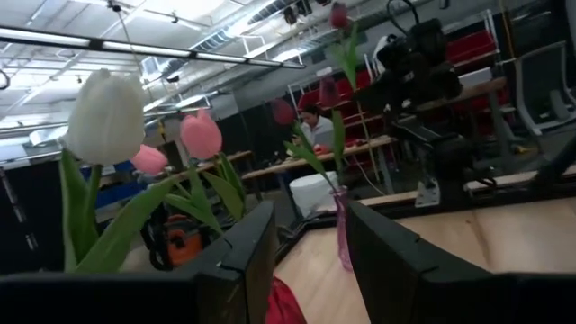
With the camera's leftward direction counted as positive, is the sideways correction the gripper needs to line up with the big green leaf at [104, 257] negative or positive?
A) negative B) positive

B)

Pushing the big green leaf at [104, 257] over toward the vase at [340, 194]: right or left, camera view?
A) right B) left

A)

